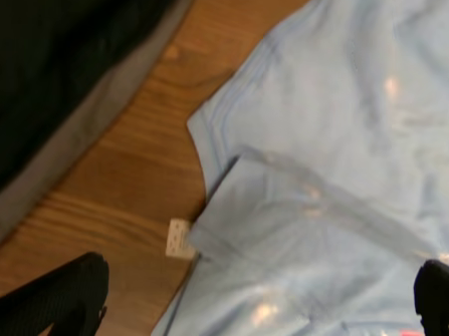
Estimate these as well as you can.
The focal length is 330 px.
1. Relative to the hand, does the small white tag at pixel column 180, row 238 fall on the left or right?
left
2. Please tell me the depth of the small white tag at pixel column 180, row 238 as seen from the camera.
23.1 centimeters
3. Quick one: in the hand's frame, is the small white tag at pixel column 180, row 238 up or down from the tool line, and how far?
down: 8.2 centimeters
